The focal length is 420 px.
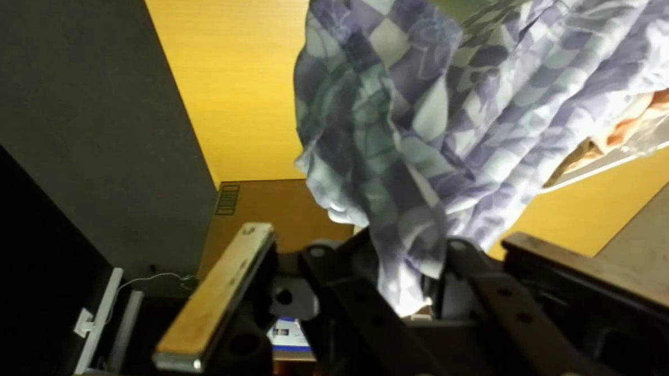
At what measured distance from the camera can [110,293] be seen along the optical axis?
3037 mm

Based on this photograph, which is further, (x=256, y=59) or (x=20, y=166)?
(x=20, y=166)

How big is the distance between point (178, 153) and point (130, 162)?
11.26 inches

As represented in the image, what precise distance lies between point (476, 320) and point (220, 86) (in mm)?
663

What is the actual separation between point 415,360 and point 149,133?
2057 millimetres

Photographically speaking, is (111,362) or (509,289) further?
(111,362)

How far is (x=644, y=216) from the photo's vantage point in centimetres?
88.6

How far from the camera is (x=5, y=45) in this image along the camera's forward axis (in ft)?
5.212

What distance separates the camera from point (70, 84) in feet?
5.631

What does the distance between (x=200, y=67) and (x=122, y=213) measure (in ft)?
6.940

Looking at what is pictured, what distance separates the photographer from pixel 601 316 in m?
0.103

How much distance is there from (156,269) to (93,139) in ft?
4.457

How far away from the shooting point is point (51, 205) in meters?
2.393

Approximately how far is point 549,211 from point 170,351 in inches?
38.48

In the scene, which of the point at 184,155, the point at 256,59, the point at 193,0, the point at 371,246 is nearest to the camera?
the point at 371,246

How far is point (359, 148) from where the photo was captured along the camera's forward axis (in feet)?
0.465

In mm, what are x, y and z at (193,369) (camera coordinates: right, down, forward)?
(-27, 34, 78)

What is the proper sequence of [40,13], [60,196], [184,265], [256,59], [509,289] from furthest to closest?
[184,265] → [60,196] → [40,13] → [256,59] → [509,289]

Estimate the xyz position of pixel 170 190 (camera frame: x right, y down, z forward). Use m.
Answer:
(-0.896, 0.015, 2.258)

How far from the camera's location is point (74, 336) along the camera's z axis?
2710 millimetres

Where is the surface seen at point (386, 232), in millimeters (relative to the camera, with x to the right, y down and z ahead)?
(16, 14, 130)

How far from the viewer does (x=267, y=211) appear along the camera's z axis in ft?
2.752

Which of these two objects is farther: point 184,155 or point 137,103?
point 184,155
